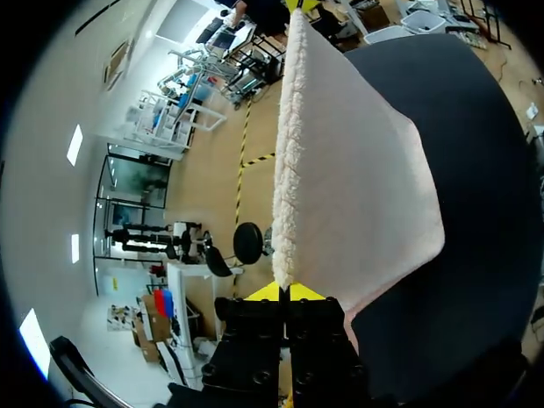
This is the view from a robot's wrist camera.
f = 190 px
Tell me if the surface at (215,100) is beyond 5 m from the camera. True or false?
False.
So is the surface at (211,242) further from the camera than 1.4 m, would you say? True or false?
True.
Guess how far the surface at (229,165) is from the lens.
2.19 m.
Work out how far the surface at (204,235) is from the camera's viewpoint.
2.34 m.
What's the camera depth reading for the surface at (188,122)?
2.67 m.
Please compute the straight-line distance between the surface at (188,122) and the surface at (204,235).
1.88 m.
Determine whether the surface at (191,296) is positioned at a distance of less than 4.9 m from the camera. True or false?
True.
